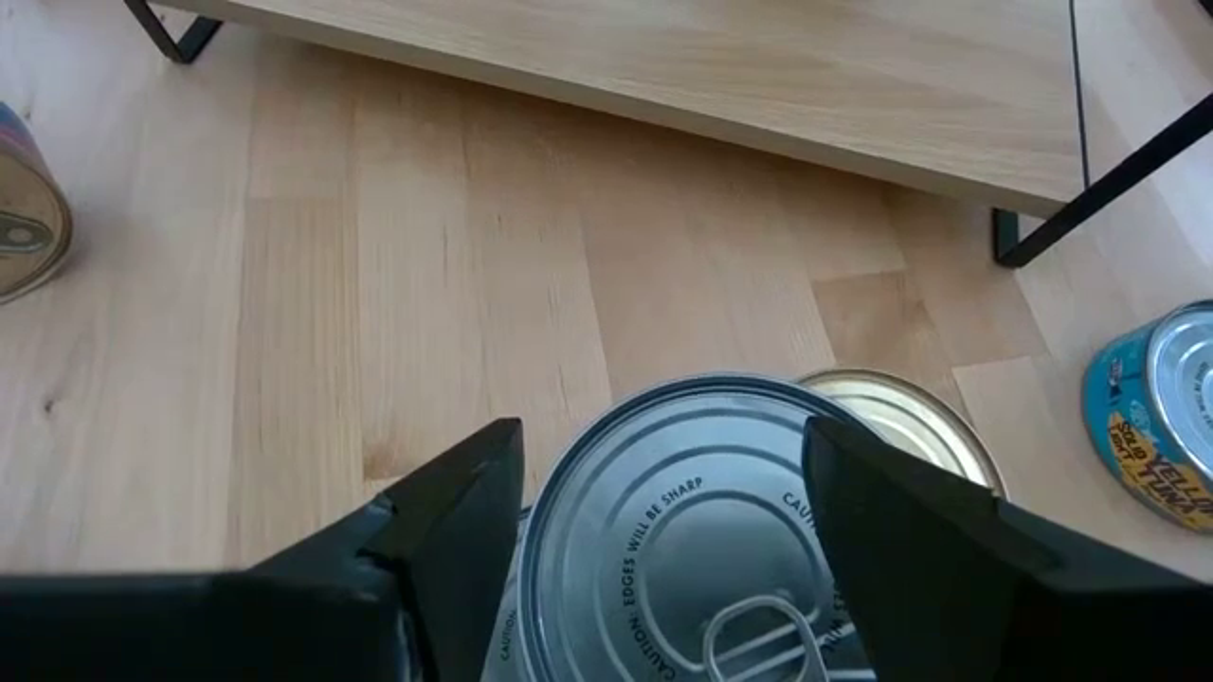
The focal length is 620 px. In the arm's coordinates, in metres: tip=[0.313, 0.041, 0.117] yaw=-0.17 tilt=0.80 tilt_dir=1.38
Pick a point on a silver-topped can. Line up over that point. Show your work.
Silver-topped can: pixel (711, 531)
Going straight down, the gripper lands at: (648, 480)
Offset right in the picture ≈ 0.013 m
Offset up in the picture ≈ -0.011 m
Picture right, in the arm's axes = (cos(yaw), sin(yaw)) = (cos(-0.17), sin(-0.17)) = (0.986, -0.169)
Picture up, in the arm's axes = (-sin(yaw), cos(yaw)) = (0.169, 0.986)
Move = offset right * picture right + offset up * picture up = 0.013 * (0.986, -0.169) + (-0.011) * (0.169, 0.986) = (0.011, -0.013) m
New position = tip + move = (0.313, 0.041) + (0.011, -0.013) = (0.324, 0.028) m
Distance to move = sqrt(0.011^2 + (-0.013)^2) = 0.017 m
Lined up before moving (within 0.02 m)? 0.017 < 0.02, so yes
